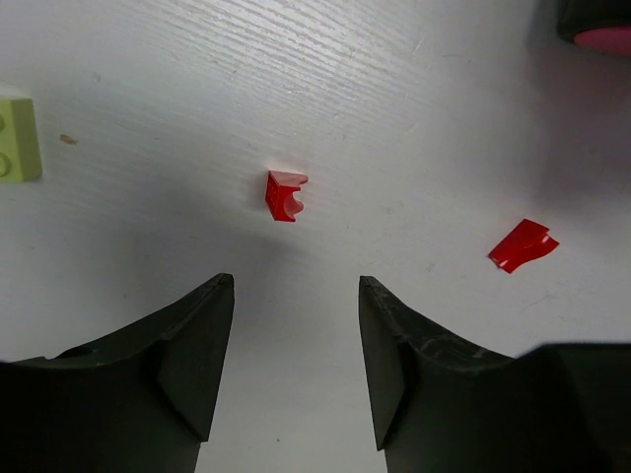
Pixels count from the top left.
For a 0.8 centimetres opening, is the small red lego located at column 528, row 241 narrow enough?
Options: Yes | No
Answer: No
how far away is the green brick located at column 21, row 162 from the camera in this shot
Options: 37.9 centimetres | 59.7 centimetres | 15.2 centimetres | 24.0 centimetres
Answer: 15.2 centimetres
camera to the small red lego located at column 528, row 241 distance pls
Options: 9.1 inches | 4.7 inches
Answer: 9.1 inches
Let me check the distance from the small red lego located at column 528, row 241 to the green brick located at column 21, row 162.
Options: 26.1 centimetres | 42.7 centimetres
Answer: 26.1 centimetres
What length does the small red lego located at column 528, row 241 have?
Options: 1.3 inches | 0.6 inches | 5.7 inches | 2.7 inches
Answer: 1.3 inches
